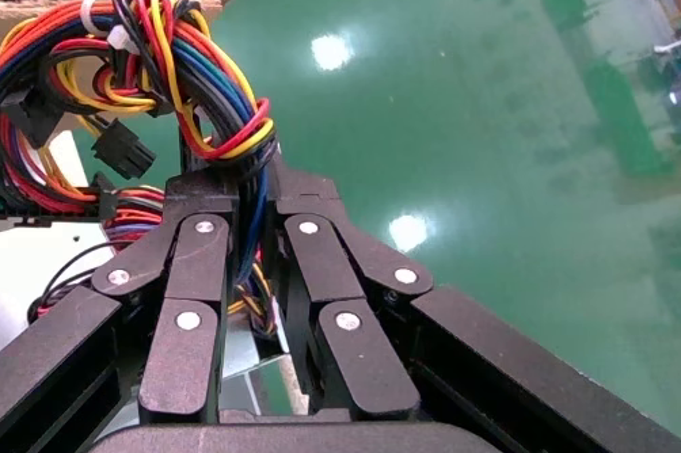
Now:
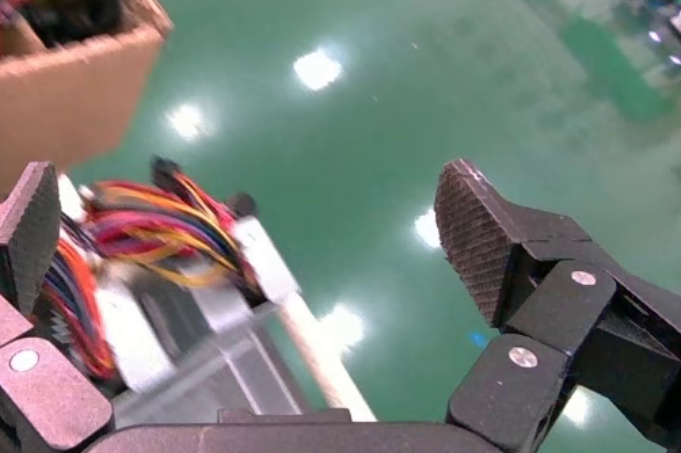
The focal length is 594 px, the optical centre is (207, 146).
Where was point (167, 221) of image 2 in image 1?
hidden
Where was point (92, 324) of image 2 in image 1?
hidden
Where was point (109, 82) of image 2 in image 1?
hidden
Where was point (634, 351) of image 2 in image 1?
on the gripper
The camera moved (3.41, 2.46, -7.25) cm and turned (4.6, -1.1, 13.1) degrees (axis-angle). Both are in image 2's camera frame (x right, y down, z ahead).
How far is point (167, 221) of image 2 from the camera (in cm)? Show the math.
In image 1: hidden, so can't triangulate
Estimated depth: about 35.9 cm
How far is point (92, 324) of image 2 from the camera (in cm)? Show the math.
In image 1: hidden, so can't triangulate
Estimated depth: about 33.2 cm
